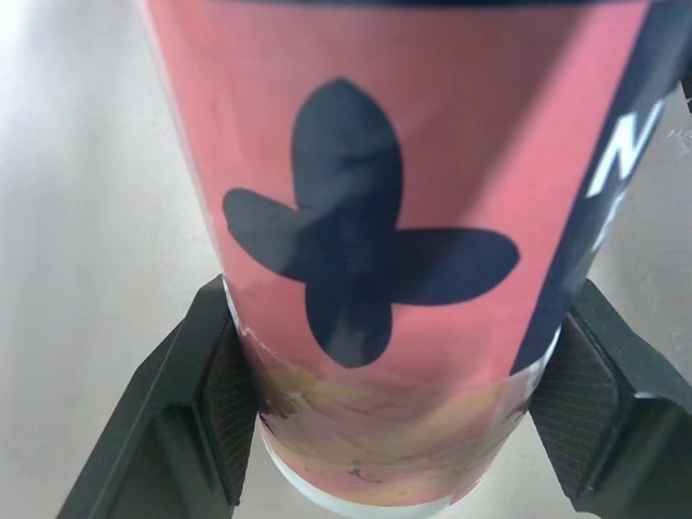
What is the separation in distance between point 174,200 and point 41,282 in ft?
0.162

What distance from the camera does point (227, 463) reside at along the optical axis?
0.063m

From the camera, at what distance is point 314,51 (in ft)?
0.125

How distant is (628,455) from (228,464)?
0.189 ft

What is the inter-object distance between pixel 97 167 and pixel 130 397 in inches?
4.53

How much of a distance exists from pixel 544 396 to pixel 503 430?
0.010m

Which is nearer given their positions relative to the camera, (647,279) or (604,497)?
(604,497)

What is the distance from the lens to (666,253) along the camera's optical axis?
0.125 meters

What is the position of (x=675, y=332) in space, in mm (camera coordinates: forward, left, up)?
(118, -93, -20)

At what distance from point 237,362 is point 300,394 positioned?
0.042 feet

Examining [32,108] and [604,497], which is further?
[32,108]

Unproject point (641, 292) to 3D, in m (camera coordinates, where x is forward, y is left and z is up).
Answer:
(0.122, -0.086, -0.009)

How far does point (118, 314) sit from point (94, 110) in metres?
0.077

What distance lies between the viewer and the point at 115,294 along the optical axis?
0.433ft

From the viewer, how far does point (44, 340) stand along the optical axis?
0.424ft

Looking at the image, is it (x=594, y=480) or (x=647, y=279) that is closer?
(x=594, y=480)

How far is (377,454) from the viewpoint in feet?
0.210

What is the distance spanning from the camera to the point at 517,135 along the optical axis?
41 mm

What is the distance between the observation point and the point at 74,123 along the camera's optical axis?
0.151 metres

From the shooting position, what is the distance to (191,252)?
5.29 inches

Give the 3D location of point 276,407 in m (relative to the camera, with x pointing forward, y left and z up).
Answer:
(0.067, 0.011, -0.023)
